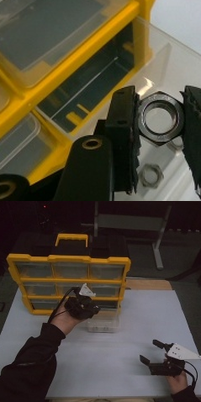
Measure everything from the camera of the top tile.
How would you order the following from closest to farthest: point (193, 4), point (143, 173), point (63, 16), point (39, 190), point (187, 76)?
1. point (39, 190)
2. point (63, 16)
3. point (187, 76)
4. point (143, 173)
5. point (193, 4)

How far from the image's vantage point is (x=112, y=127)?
0.076 m

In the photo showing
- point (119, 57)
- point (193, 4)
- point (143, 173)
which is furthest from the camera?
point (193, 4)

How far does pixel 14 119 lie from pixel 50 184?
107mm

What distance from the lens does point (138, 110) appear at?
3.48 inches

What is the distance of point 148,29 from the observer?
8.24 inches

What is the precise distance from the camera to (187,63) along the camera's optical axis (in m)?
0.201

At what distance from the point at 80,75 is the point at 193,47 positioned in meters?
0.162

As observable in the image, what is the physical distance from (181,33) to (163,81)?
0.390 ft

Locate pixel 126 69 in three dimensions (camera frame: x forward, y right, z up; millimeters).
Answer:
(281, 32, 36)

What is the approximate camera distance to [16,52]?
5.82 inches

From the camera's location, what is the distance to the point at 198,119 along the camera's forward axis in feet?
0.246

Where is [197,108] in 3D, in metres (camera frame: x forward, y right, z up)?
(0.079, 0.034, -0.003)

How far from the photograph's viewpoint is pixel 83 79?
0.273 meters

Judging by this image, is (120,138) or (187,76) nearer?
(120,138)

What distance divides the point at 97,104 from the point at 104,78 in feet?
0.112

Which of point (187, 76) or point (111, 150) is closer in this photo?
point (111, 150)

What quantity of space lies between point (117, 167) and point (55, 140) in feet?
0.537

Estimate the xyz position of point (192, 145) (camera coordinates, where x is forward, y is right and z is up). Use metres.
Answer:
(0.080, 0.032, -0.016)

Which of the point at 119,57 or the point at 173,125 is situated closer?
the point at 173,125

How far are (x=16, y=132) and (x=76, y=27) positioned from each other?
84 mm

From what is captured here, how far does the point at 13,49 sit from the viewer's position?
145 mm

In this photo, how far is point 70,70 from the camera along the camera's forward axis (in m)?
0.186
